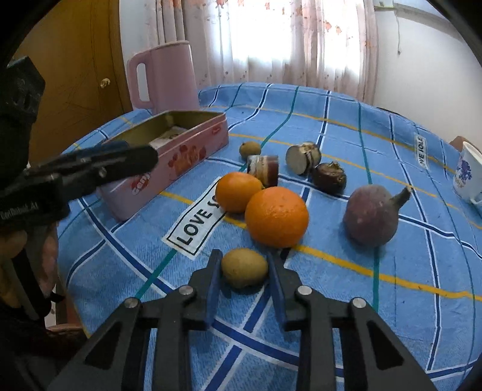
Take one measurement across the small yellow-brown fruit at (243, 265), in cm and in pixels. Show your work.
Actual size ≈ 2.5 cm
Endpoints: (239, 247), (249, 286)
Size in the image = sqrt((249 - 239)^2 + (286 - 247)^2) = 40 px
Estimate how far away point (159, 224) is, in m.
0.158
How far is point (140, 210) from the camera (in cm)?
17.5
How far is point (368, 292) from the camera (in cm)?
9.9
